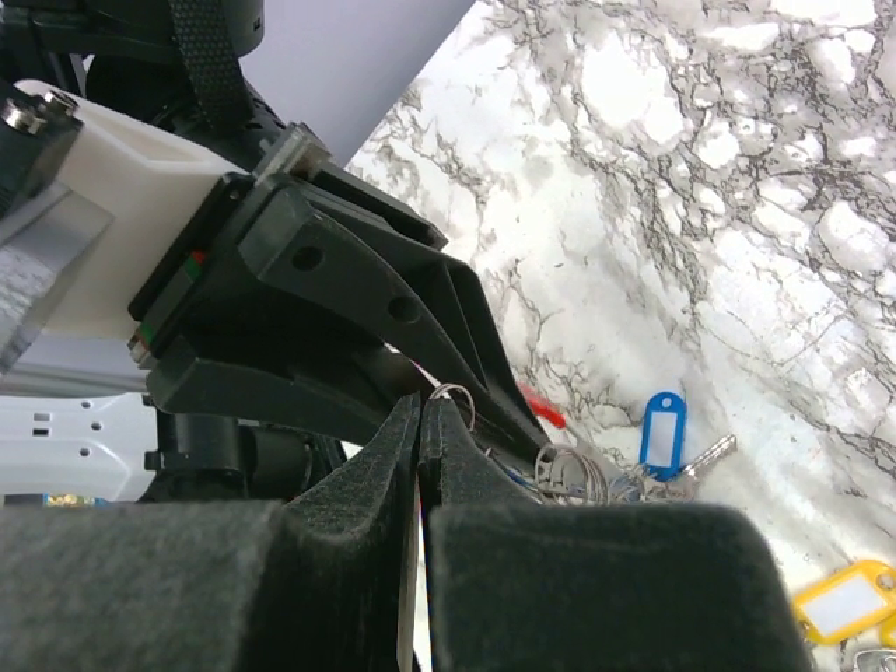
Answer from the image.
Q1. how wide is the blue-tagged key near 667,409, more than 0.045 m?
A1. No

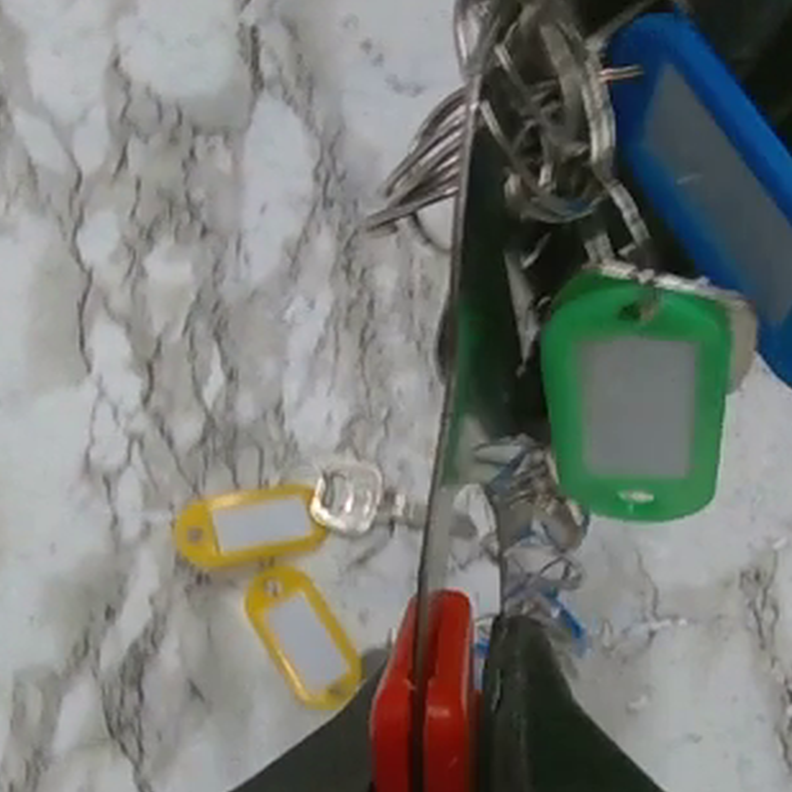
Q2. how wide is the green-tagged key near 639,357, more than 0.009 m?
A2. Yes

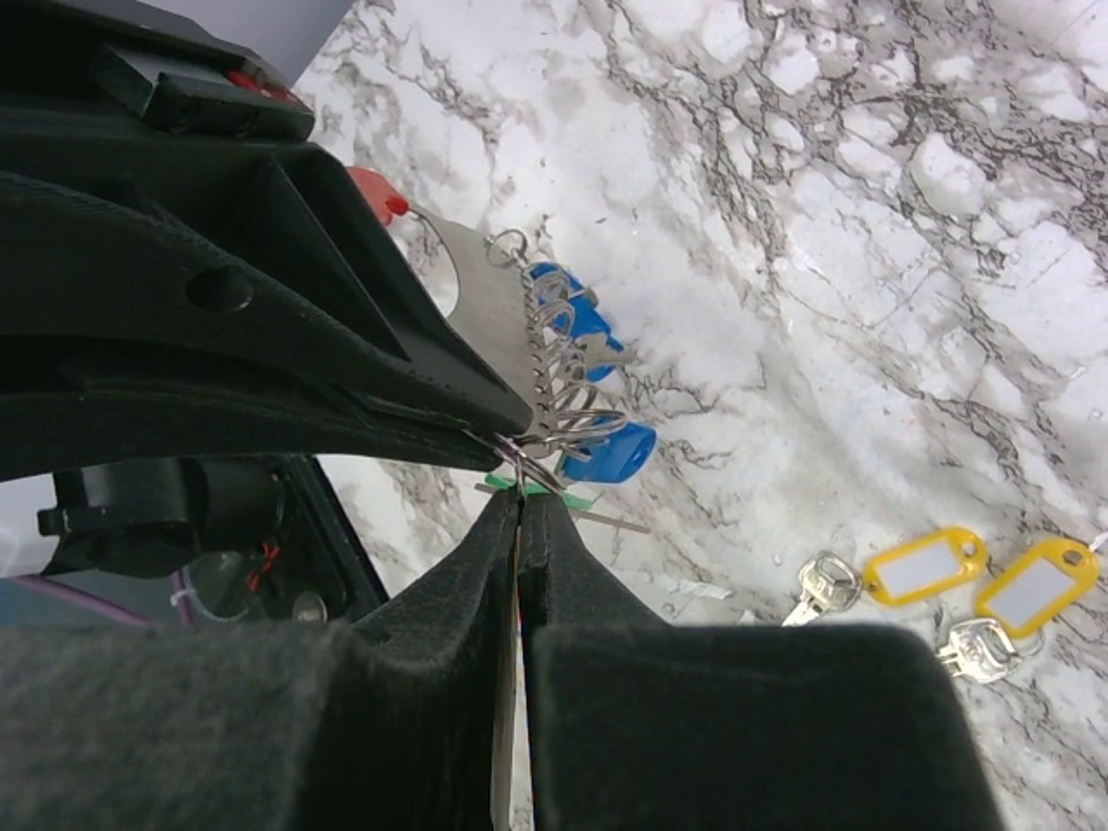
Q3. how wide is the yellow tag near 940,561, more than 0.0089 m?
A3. Yes

